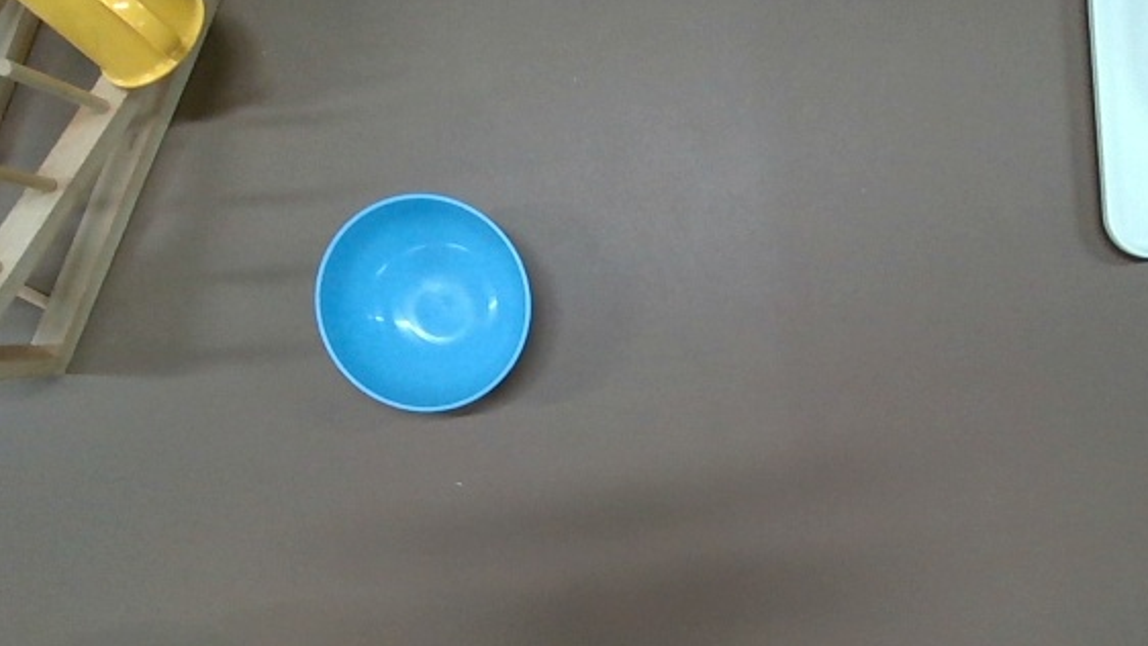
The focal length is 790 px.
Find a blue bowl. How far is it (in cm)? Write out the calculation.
Position in the image: (421, 289)
Opposite edges: (422, 195), (422, 409)
Size in the image = 409 - 195 = 214 px
Actual size ≈ 13.6 cm
Depth = focal length · actual size / size in the image = 790 · 13.6 / 214 = 50.2 cm
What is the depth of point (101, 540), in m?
0.566
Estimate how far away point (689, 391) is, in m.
0.556
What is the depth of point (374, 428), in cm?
55.7
